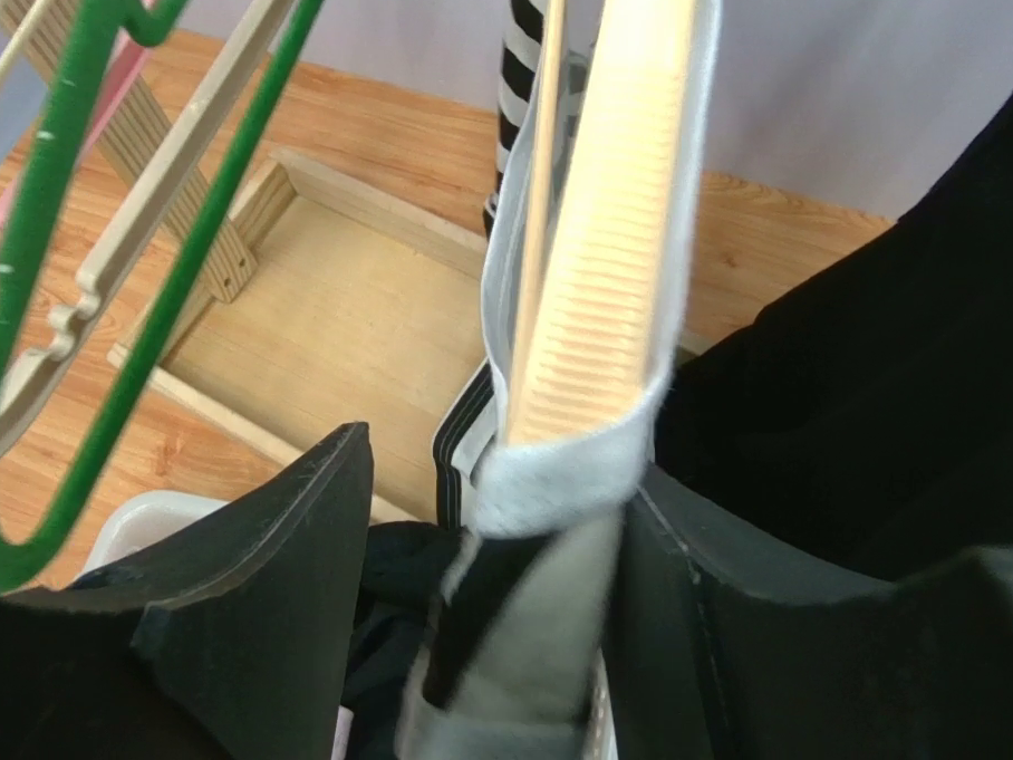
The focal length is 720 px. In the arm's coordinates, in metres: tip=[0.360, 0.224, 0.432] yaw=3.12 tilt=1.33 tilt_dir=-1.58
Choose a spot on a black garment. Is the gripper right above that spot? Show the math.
Black garment: pixel (977, 292)
Going straight down, the gripper lands at: (510, 622)
Offset right in the picture ~ 0.169 m
Offset up in the picture ~ 0.078 m
Picture right, in the arm's axes = (cos(yaw), sin(yaw)) = (cos(3.12), sin(3.12)) = (-1.000, 0.022)
Picture up, in the arm's axes = (-sin(yaw), cos(yaw)) = (-0.022, -1.000)
Move = offset right * picture right + offset up * picture up = 0.169 * (-1.000, 0.022) + 0.078 * (-0.022, -1.000) = (-0.171, -0.074) m
New position = tip + move = (0.360, 0.224) + (-0.171, -0.074) = (0.189, 0.150) m
Length of the move = sqrt((-0.171)**2 + (-0.074)**2) = 0.186 m
Lined up (within 0.02 m)? 0.186 >= 0.02, so no
